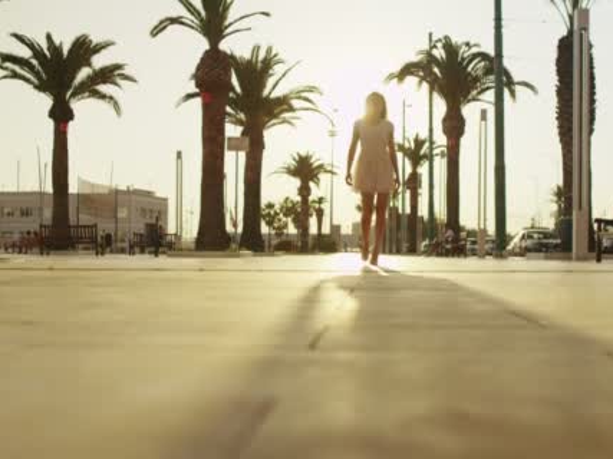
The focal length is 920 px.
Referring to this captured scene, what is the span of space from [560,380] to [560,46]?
1054 inches

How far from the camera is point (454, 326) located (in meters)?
3.00

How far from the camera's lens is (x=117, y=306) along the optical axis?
3928 mm

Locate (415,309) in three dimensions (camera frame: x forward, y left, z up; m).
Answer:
(3.80, -0.45, -0.33)

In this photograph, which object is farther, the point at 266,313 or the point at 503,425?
the point at 266,313

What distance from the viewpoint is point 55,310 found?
368cm

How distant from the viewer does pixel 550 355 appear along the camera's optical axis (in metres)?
2.24

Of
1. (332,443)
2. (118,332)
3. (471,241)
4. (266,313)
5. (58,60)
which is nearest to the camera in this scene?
(332,443)

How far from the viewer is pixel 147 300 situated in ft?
14.1

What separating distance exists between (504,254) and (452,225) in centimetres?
1431

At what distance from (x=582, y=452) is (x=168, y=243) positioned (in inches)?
1787

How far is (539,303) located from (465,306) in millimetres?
444

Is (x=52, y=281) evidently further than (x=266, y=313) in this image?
Yes

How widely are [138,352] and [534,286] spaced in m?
4.10

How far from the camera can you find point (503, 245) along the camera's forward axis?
23.1 m

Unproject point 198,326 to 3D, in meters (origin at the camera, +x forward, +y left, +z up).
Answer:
(3.03, 0.35, -0.32)

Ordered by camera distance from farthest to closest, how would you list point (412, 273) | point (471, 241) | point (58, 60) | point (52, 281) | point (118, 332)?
point (471, 241)
point (58, 60)
point (412, 273)
point (52, 281)
point (118, 332)

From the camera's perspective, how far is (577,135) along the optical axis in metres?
15.4

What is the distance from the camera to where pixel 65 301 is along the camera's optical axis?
418 cm

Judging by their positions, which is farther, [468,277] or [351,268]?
[351,268]

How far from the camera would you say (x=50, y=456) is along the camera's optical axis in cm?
116

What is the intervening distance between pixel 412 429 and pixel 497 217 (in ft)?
77.9

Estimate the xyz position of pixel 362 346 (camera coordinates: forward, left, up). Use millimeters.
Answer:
(2416, -147, -307)
